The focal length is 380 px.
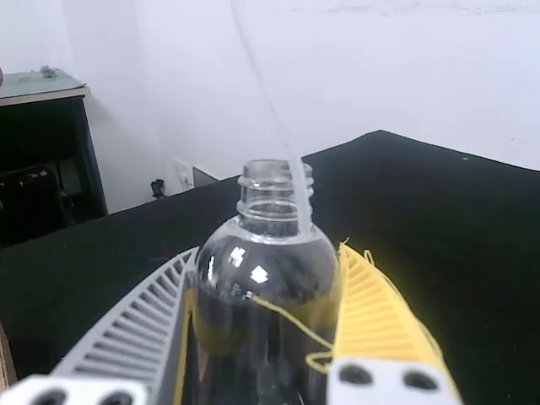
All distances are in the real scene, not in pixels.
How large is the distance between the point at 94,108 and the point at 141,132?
0.19 metres

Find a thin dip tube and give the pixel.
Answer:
(300, 196)

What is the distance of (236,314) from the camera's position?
102 millimetres

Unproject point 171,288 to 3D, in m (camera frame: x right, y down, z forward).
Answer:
(-0.027, 0.023, 0.106)

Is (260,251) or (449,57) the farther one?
(449,57)

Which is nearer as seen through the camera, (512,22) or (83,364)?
(83,364)

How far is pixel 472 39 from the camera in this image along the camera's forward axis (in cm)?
57.2

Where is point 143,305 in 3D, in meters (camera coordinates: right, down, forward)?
(-0.033, 0.026, 0.098)

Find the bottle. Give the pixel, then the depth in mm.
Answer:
[270,270], 102 mm

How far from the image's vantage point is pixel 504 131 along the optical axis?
579 mm

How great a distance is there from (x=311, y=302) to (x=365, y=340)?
0.060 feet

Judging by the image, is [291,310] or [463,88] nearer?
[291,310]

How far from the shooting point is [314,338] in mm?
103

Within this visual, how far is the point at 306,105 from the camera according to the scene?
863mm

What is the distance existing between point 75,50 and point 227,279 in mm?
1645

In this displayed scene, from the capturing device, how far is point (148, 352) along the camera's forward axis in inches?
3.36

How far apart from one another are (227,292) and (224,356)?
0.02 meters

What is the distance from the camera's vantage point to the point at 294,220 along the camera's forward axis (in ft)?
0.35

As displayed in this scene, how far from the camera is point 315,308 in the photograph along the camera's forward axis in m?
0.10
